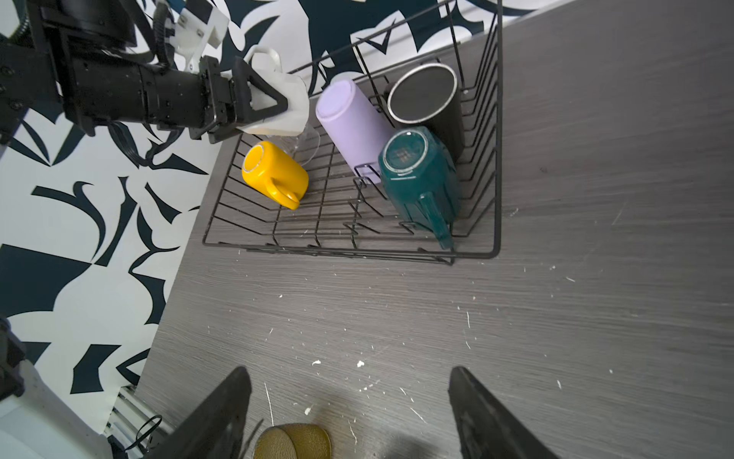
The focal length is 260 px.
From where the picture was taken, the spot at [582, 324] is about 255 millimetres away.
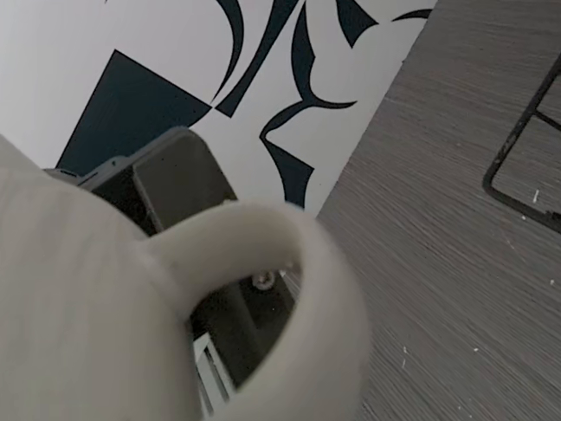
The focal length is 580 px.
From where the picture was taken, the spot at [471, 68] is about 574 millimetres away.
